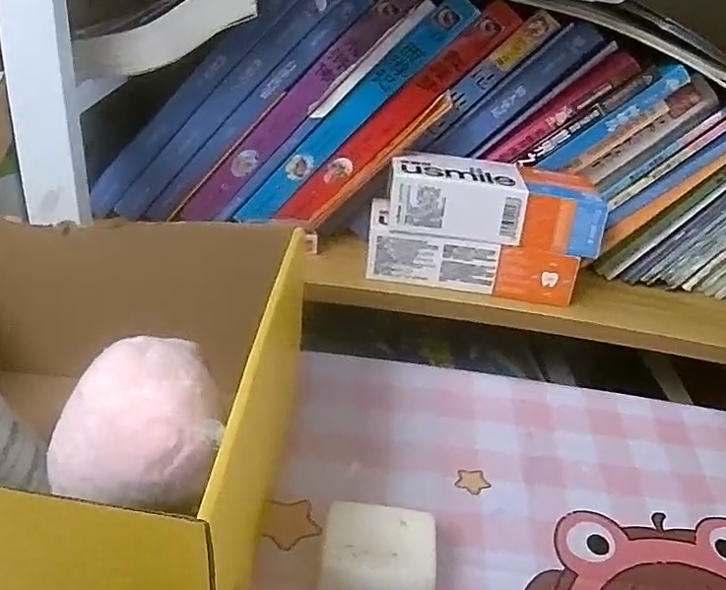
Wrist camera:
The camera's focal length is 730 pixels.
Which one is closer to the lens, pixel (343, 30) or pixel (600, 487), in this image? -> pixel (600, 487)
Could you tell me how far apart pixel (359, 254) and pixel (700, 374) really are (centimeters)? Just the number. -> 35.2
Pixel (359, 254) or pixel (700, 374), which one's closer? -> pixel (359, 254)
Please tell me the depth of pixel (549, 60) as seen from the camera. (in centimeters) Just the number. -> 47.9
